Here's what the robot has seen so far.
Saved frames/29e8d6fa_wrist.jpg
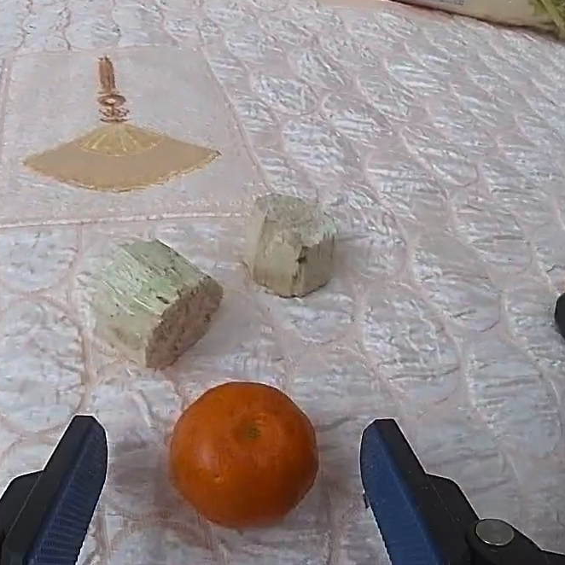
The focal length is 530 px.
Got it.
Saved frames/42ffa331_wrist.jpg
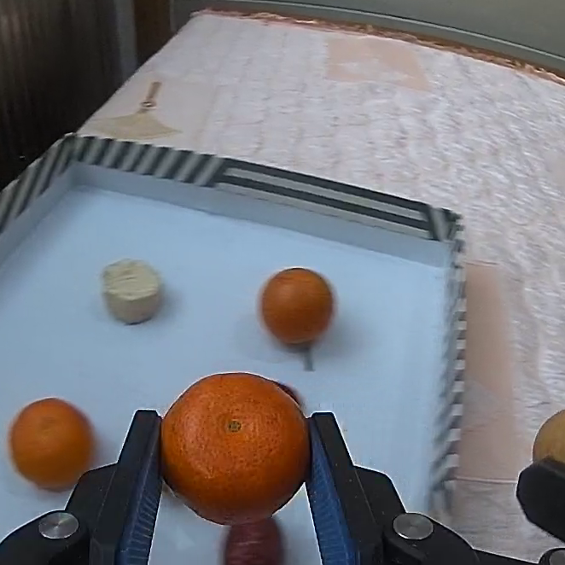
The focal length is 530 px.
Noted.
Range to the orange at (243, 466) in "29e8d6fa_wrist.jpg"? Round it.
That's 11 cm.
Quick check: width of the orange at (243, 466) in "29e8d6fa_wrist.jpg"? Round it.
My estimate is 3 cm.
